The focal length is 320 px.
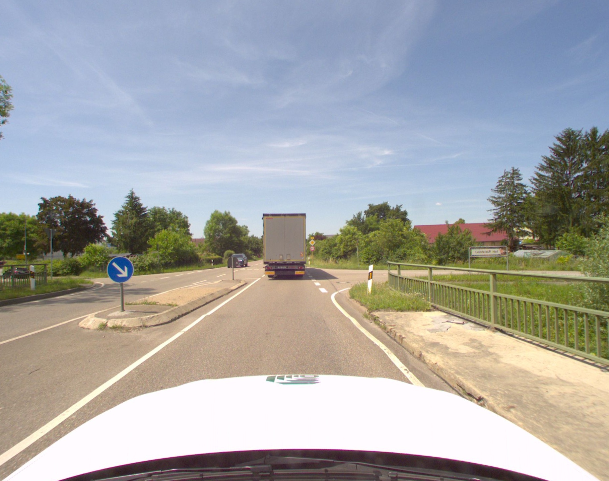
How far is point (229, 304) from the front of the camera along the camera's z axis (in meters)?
9.63

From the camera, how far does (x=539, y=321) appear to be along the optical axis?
4.52 meters

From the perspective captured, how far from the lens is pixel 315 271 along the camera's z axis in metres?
30.0

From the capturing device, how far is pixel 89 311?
330 inches

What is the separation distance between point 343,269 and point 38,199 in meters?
52.0

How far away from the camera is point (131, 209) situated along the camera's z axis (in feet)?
207

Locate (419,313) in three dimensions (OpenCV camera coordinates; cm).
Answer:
(249, 157, 719)

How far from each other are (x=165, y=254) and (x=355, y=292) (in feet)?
98.4

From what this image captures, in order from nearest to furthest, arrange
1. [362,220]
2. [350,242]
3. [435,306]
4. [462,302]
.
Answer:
[462,302] < [435,306] < [350,242] < [362,220]

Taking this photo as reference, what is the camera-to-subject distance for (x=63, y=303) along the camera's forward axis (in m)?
9.89

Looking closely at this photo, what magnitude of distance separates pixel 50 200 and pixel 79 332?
202 feet

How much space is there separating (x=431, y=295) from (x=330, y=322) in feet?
8.24

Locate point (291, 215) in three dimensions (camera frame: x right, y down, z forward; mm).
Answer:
(-821, -1409, 18950)

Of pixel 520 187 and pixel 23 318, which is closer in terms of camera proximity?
pixel 23 318

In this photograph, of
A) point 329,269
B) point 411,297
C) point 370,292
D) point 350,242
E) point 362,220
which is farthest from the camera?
point 362,220

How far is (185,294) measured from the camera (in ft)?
34.2

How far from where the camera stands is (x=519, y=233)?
77.5m

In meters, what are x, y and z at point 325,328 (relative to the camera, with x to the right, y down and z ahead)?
(0.40, 1.78, 6.59)

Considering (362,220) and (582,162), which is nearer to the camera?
(582,162)

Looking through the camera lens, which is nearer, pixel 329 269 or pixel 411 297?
pixel 411 297

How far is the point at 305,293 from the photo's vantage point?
12400 mm

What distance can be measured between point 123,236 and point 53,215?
12.1m

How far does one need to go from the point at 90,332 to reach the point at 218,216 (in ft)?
209
